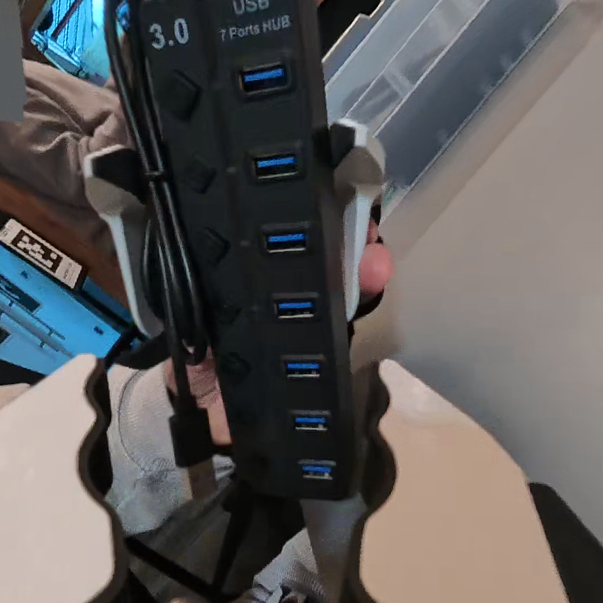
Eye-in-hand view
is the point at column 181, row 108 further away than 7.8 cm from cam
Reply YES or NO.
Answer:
YES
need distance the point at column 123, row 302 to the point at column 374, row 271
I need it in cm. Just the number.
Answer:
184.9
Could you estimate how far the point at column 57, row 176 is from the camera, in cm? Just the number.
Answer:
120.3
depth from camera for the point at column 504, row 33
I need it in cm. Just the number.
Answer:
47.9
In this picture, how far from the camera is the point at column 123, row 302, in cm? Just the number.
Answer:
193.6
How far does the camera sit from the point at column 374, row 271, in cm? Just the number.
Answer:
20.6
